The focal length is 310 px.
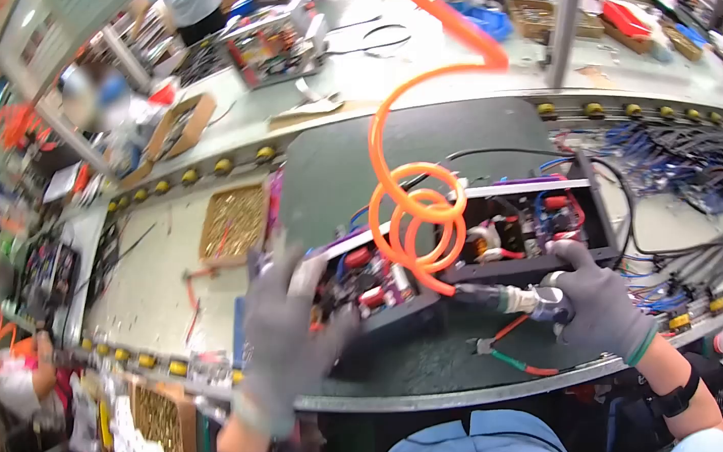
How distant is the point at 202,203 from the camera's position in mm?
888

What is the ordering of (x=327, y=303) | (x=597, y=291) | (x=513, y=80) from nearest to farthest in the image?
(x=597, y=291)
(x=327, y=303)
(x=513, y=80)

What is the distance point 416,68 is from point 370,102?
20.8 cm

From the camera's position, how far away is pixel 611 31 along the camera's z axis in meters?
0.622

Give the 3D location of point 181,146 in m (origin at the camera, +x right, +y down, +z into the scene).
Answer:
(-0.575, -0.251, 0.851)

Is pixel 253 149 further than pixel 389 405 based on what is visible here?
Yes

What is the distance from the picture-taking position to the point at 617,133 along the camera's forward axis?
56.4 centimetres

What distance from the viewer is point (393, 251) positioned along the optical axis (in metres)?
0.299

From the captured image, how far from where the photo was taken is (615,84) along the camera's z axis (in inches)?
22.61

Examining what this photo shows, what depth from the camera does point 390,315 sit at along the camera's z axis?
34.1cm

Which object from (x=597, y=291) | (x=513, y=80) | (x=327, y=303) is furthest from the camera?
(x=513, y=80)

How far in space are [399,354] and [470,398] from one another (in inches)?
5.15

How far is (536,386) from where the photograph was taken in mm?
373

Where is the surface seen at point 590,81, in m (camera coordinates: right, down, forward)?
(0.593, -0.397, 0.597)

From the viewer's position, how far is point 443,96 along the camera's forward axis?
2.226ft

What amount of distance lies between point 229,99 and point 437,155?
2.495ft

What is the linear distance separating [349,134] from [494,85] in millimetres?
387

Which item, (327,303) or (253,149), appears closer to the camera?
(327,303)

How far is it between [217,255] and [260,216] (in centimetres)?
14.9

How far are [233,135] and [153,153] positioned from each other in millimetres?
395

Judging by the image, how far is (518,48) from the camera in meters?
0.699

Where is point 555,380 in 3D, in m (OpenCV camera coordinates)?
(0.288, 0.235, 0.363)
